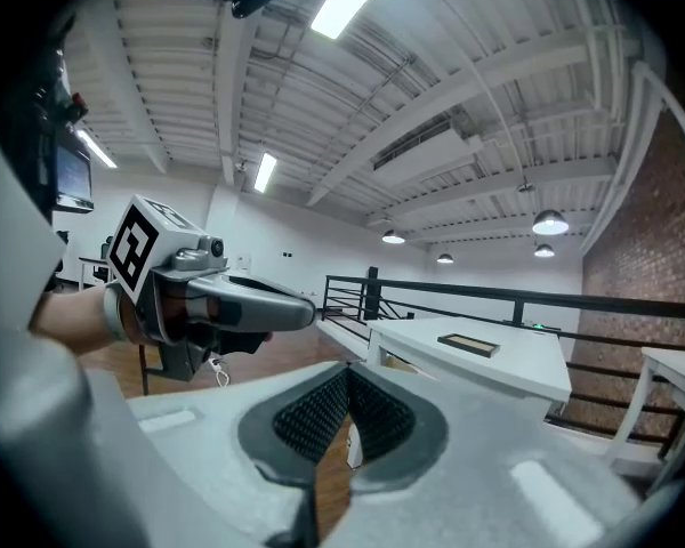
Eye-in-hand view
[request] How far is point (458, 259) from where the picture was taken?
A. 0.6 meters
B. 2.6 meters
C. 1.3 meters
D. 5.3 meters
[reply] D.
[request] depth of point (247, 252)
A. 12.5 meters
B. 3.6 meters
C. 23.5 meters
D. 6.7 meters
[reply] B.
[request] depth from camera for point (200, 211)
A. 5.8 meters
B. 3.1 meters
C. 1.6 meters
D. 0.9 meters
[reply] B.
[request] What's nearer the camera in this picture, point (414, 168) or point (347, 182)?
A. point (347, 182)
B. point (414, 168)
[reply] B.
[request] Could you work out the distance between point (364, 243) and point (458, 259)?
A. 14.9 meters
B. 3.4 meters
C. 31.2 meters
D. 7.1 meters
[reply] B.
